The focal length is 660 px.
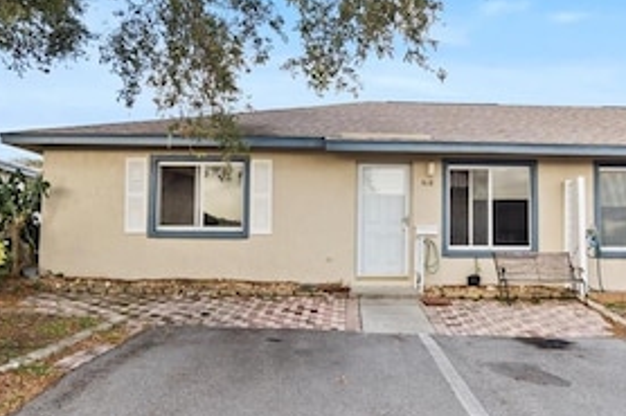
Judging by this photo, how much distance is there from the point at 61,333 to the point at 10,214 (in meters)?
4.73

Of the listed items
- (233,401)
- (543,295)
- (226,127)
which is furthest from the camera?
(543,295)

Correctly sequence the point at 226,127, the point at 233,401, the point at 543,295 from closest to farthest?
the point at 233,401
the point at 226,127
the point at 543,295

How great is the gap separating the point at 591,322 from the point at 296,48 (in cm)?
566

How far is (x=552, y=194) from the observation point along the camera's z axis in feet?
38.9

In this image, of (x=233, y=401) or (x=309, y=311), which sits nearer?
(x=233, y=401)

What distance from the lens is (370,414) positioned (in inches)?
193

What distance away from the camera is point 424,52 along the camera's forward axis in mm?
7213

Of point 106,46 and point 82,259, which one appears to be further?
point 82,259

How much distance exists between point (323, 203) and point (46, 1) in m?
5.44

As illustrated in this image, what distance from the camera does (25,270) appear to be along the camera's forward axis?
12.5 m

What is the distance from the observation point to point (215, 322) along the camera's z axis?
357 inches

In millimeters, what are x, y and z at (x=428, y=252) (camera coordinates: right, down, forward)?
(2130, 805, 11932)

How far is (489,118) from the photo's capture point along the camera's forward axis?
13807mm

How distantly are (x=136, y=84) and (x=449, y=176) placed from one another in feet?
18.5

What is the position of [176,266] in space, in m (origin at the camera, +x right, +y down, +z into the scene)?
(-2.40, 1.03, 12.16)

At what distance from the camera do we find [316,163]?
12.1 m

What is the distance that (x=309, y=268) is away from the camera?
1204 centimetres

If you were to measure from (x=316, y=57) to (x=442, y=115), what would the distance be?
6.94 metres

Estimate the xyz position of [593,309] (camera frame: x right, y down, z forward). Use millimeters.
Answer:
(4519, 1620, 10399)

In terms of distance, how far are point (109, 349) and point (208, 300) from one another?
3.93m

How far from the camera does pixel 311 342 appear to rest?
773 centimetres
